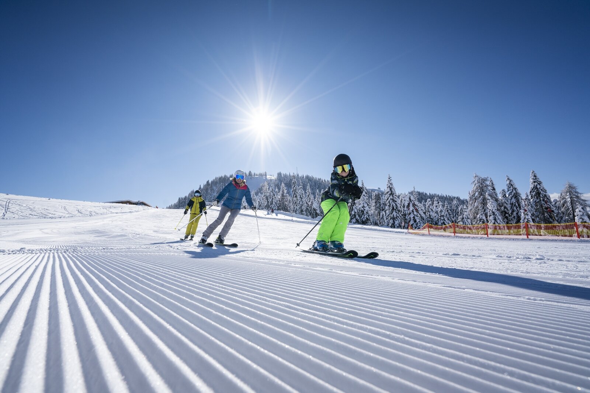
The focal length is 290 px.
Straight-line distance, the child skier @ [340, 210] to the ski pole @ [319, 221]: 2.4 ft.
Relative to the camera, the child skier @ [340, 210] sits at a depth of 12.7 ft.
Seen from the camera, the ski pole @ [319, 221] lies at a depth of 14.9 ft.
